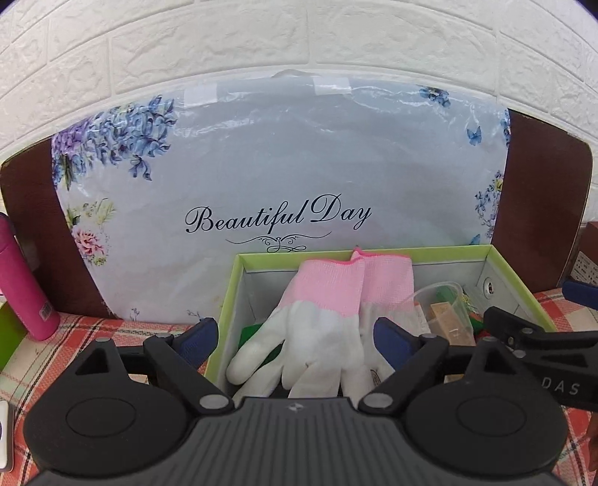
Q1. Pick the nearer of the spot at pixel (419, 385) and the spot at pixel (206, 232).
A1. the spot at pixel (419, 385)

Q2. how far away is the green box seen at (516, 277) from the camera in this shot
Report lengths in mm. No need to be exact. Say it as you would aloud.
A2. two hundred eleven millimetres

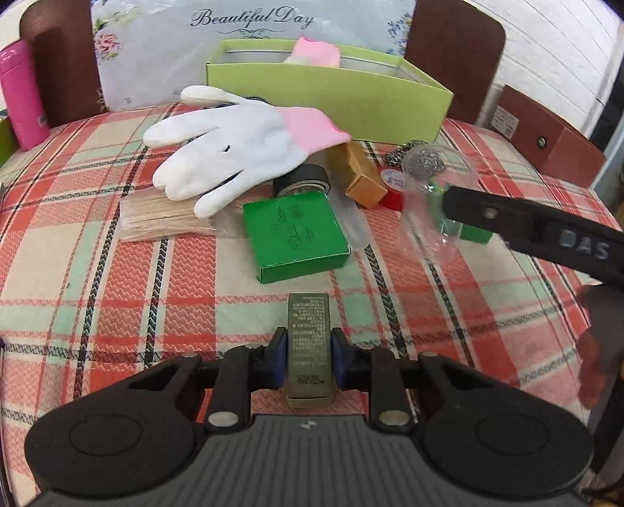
Q3. Pick the nearer of the pink cuff seen at (313, 130) and the open lime box seen at (332, 101).
A3. the pink cuff

Q4. how far away is the spot at pixel (136, 65) from the camera in this shot
Report lengths in mm. No need to be exact. Say it as you would aloud.
A4. three hundred one millimetres

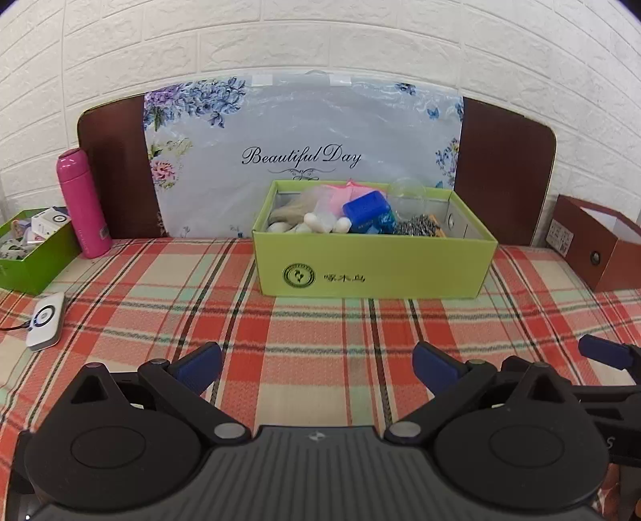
Q5. Pick the nearer of the pink bottle seen at (82, 204) and the lime-green cardboard box seen at (377, 267).
A5. the lime-green cardboard box

Q6. how far away is the blue pack seen at (367, 211) from the camera in this shot
Report lengths in mm. No need to be exact. Say it as you would aloud.
A6. three hundred forty-seven millimetres

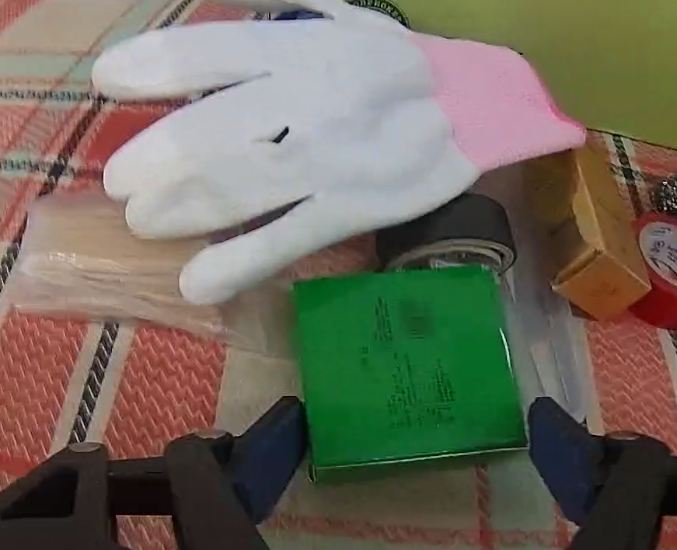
Q7. Pick the nearer of the flat green box seen at (409, 366) and the spot at pixel (587, 304).
A7. the flat green box seen at (409, 366)

Q8. how far away is the pink cuff seen at (501, 102) from the camera in this shot
Report lengths in mm. No need to be exact. Say it as you would aloud.
A8. one hundred ninety-seven millimetres

